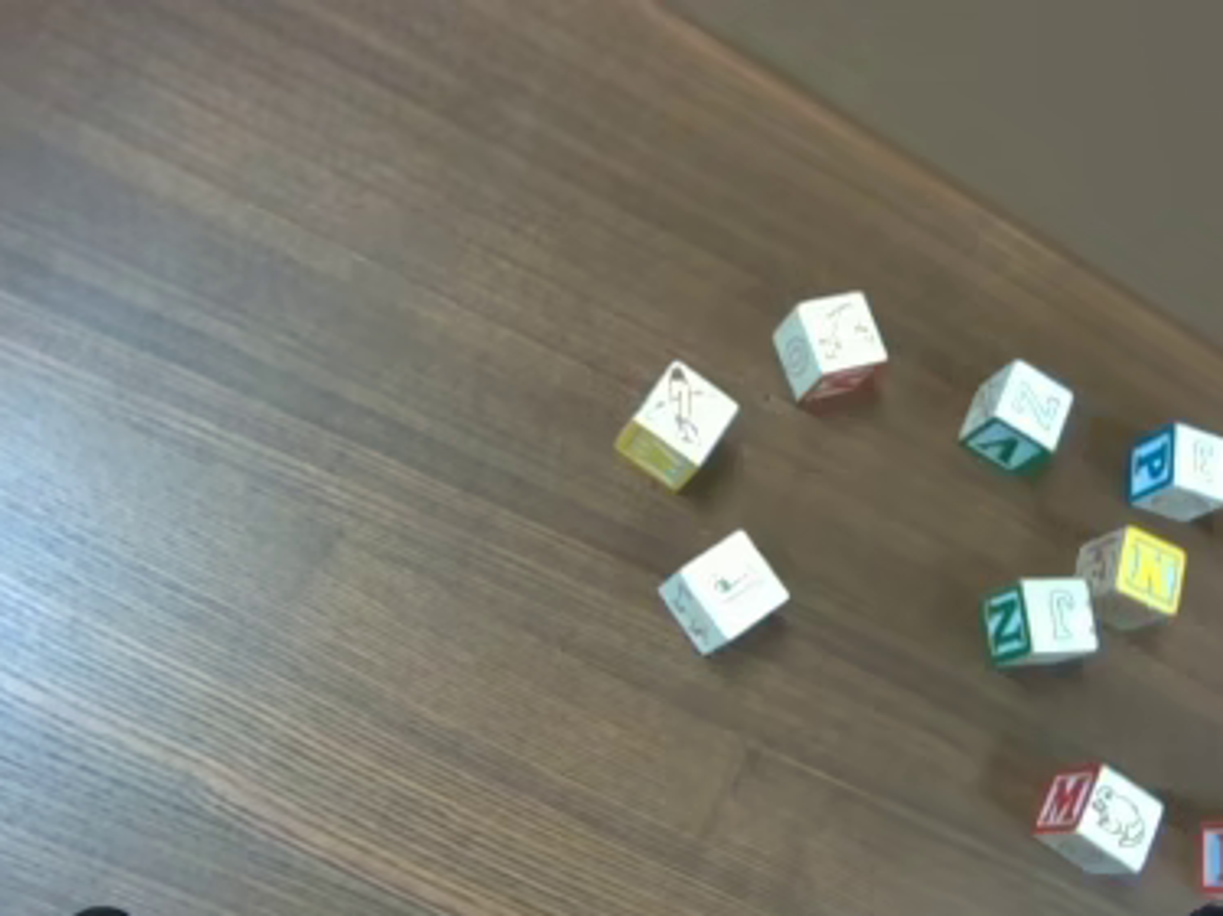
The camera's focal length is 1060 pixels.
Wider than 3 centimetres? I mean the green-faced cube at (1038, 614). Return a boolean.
true
